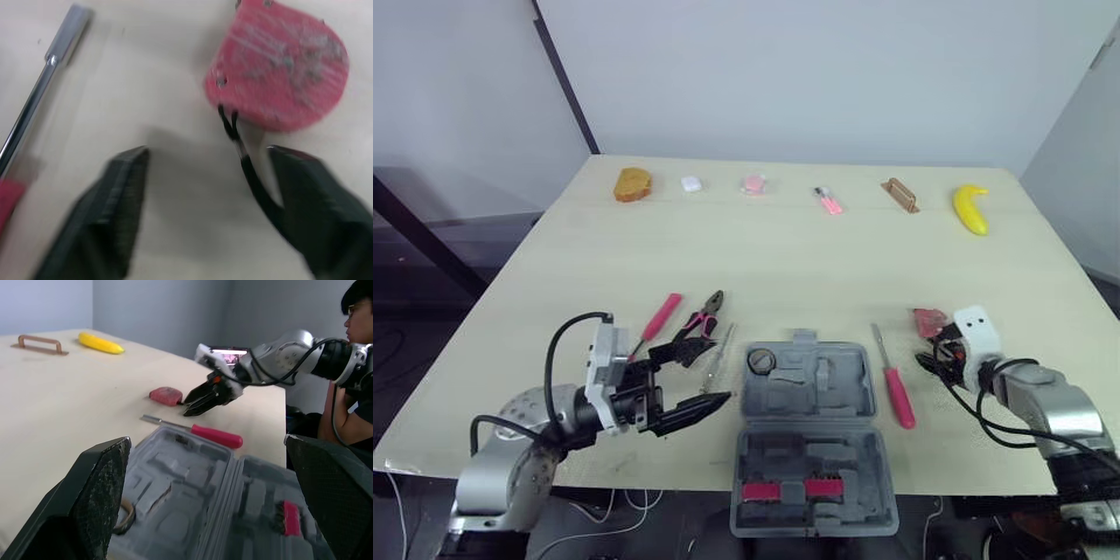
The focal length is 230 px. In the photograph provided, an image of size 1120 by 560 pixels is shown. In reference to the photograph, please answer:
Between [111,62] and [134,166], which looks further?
[111,62]

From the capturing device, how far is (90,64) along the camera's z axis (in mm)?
115

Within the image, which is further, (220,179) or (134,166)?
(220,179)

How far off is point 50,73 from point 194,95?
0.07 metres

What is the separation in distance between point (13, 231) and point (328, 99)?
147mm

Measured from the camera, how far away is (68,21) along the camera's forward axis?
0.369ft

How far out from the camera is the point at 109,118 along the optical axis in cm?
10.9

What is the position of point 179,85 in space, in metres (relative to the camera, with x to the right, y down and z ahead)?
(-0.004, -0.028, 0.117)

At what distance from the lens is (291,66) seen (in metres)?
0.11

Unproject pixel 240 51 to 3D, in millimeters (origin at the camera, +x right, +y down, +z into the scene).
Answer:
(26, -42, 108)

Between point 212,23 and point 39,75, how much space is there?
9.3 centimetres

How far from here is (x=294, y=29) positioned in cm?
11.4

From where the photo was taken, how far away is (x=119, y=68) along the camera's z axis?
0.12 meters

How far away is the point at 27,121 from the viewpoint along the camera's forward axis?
0.320 ft

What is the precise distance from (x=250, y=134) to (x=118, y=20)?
0.307 feet

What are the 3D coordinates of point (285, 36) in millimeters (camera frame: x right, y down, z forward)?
(49, -52, 112)

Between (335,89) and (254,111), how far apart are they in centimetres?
4.1

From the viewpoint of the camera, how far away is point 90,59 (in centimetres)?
11.6

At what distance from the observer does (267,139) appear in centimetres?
11.4

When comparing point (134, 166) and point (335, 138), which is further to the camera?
point (335, 138)

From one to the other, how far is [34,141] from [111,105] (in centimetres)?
3.7
